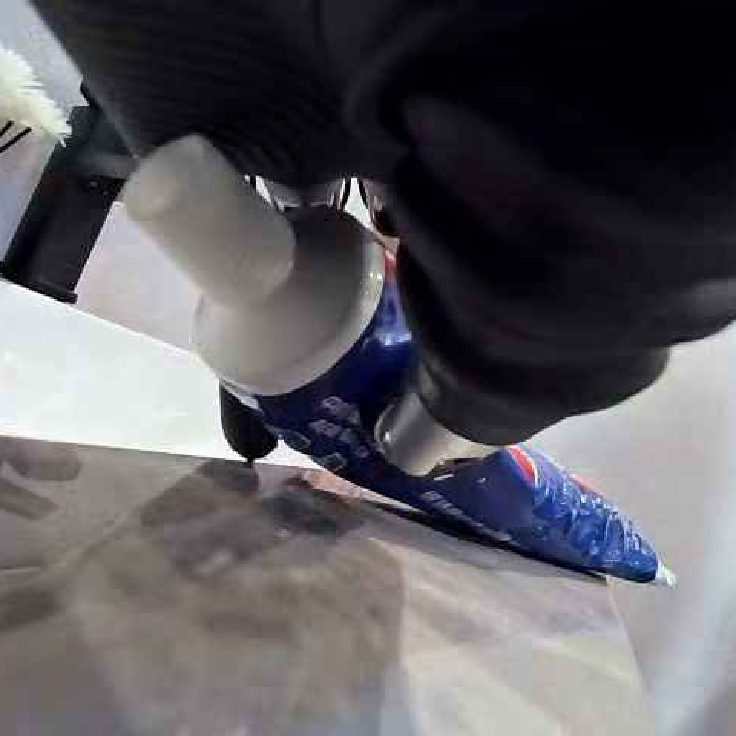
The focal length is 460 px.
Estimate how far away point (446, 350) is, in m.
0.07
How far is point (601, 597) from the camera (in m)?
0.15
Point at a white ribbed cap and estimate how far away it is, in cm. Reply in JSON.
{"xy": [184, 195], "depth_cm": 6.9}
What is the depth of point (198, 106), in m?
0.06
